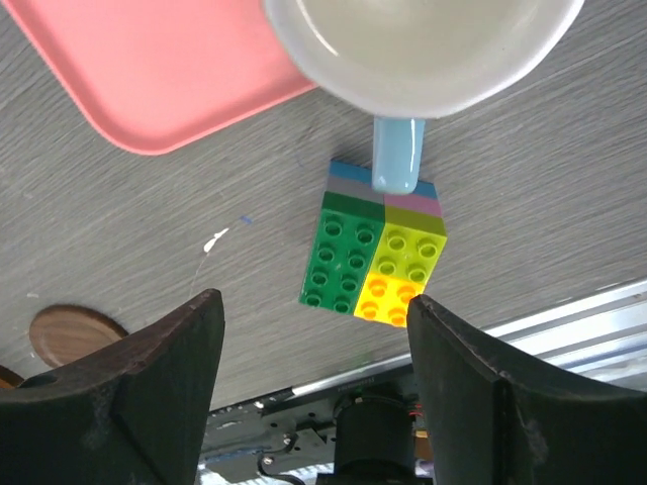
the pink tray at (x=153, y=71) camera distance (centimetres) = 24
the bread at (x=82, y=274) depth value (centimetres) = not in frame
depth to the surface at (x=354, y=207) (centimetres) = 22
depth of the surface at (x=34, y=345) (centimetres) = 36
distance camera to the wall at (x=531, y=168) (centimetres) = not visible
